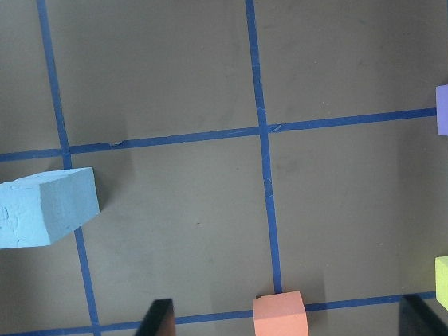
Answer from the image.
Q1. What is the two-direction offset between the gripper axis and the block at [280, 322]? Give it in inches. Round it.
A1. 1 inch right, 6 inches down.

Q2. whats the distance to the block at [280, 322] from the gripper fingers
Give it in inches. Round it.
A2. Roughly 12 inches.

